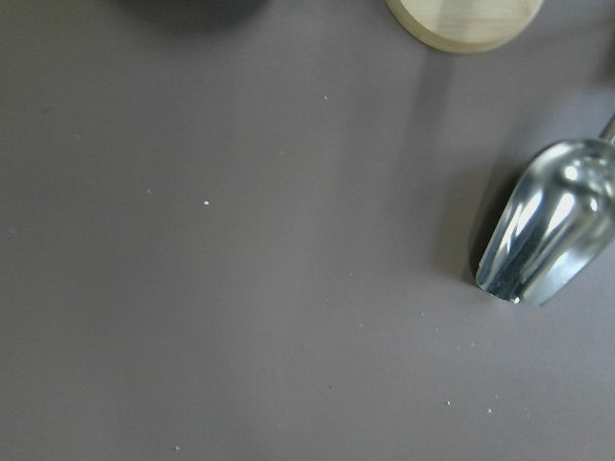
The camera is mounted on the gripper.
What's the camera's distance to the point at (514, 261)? 359 millimetres.
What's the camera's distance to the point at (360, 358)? 373 millimetres.
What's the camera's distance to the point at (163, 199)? 344 millimetres.
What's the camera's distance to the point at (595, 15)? 386 millimetres.
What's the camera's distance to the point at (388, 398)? 378 millimetres.
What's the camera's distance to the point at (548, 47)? 381 millimetres.
